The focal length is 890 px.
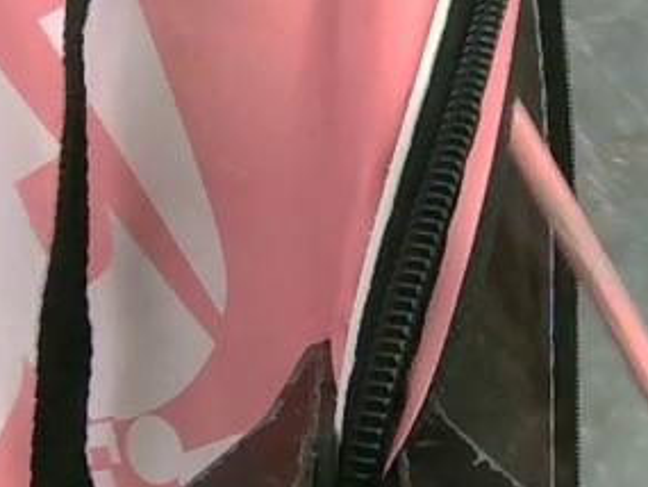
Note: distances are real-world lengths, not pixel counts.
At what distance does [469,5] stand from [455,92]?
11mm

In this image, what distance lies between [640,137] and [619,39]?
4.5 cm

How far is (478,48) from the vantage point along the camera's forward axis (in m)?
0.108

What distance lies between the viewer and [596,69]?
0.378 m

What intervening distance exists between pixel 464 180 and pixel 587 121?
0.928 feet

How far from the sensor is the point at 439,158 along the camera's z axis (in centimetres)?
10.6

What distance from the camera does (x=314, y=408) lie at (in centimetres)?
10.9

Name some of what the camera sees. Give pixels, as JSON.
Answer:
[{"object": "racket bag", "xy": [244, 117]}]

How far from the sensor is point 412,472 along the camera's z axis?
0.315ft

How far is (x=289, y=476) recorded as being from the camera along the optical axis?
0.089 metres

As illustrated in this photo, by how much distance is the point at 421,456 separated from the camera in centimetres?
10.0

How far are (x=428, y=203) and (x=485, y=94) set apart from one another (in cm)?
1.5

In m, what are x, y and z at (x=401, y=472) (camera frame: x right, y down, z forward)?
(0.009, 0.025, 0.097)

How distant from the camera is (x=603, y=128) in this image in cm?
37.3

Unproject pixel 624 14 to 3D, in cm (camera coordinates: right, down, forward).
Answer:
(13.4, -10.2, 39.2)
